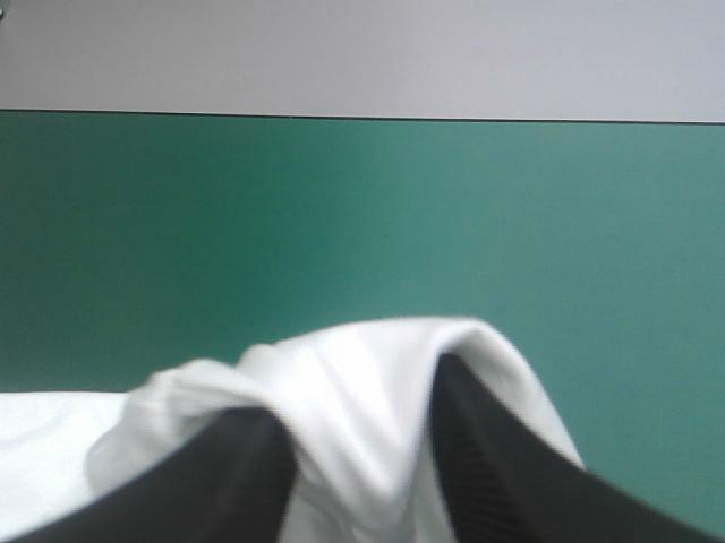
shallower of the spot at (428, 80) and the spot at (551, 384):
The spot at (551, 384)
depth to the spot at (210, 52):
387 millimeters
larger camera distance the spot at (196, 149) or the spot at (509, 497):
The spot at (196, 149)
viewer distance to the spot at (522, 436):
86 millimeters
